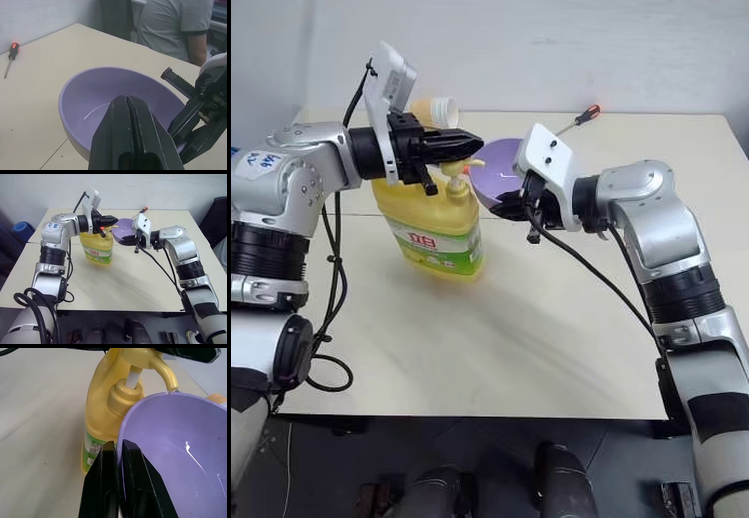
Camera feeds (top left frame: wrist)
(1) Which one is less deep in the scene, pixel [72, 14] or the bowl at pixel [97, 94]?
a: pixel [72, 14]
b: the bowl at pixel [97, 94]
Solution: b
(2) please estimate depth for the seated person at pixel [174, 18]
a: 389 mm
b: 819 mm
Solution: b
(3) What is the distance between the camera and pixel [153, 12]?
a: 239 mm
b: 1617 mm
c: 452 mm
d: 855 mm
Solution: d
